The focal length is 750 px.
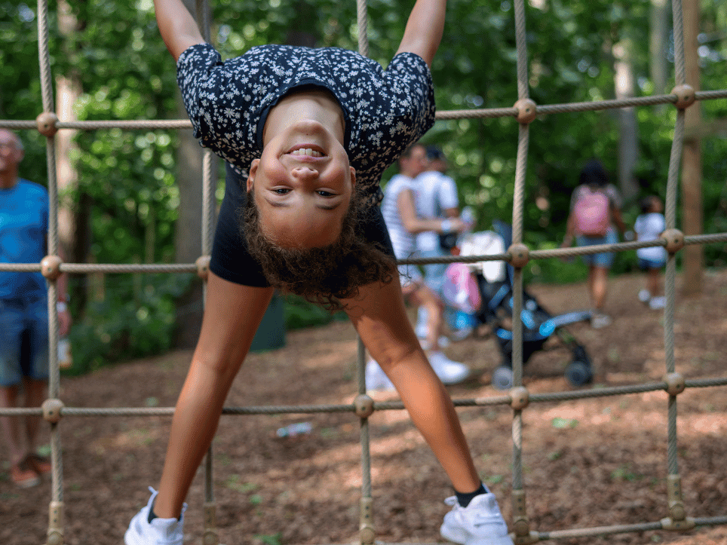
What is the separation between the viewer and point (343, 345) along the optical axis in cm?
695

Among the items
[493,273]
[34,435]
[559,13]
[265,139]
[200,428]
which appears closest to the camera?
[265,139]

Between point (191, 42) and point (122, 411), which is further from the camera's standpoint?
point (122, 411)

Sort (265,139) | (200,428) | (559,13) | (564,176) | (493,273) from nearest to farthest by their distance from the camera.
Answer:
(265,139) < (200,428) < (493,273) < (559,13) < (564,176)

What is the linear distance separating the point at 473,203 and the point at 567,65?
12.9 feet

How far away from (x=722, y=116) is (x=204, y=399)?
14.1 meters

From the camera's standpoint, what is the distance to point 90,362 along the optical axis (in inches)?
263

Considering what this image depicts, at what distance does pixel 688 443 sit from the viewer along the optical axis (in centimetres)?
364

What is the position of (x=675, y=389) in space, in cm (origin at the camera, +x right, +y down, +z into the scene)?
(93, 35, 235)

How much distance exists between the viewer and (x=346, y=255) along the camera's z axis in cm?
167

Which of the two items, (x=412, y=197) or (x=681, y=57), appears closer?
(x=681, y=57)

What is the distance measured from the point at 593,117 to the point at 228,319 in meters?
13.2

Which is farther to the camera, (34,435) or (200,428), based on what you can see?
(34,435)

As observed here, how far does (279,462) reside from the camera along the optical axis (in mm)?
3820

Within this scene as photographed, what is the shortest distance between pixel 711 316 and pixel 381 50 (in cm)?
382

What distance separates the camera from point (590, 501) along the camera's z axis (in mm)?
3074

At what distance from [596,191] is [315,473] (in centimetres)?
391

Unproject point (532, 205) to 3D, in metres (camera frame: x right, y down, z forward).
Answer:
(2.93, -1.18, 13.37)

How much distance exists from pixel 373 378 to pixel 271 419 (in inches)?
26.7

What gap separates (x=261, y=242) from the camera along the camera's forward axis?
1601mm

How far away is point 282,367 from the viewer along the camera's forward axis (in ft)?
20.0

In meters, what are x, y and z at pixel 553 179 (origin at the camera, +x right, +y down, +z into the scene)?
(3.25, -1.62, 13.20)

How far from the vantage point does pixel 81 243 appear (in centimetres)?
858
